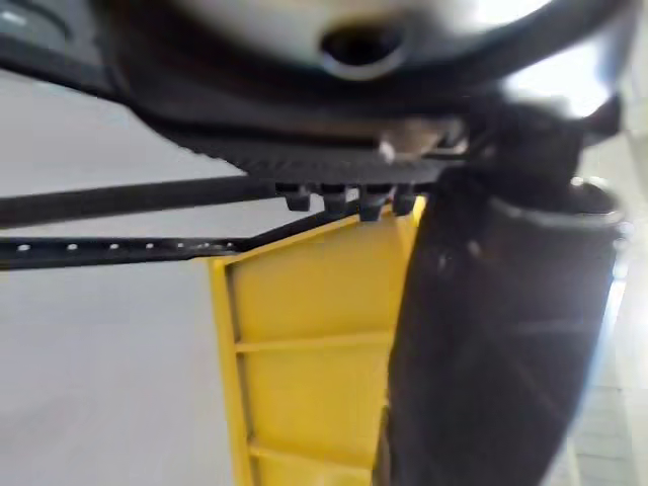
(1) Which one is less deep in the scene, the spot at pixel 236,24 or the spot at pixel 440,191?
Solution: the spot at pixel 236,24
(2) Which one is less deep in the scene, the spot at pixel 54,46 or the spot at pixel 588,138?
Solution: the spot at pixel 588,138
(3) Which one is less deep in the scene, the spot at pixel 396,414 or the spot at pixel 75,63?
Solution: the spot at pixel 396,414
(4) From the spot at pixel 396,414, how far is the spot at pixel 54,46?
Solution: 0.181 meters
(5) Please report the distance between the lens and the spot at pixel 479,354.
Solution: 0.060 meters
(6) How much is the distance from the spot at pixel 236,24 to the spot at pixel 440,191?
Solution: 0.047 meters
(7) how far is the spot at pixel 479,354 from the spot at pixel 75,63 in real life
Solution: 0.184 meters
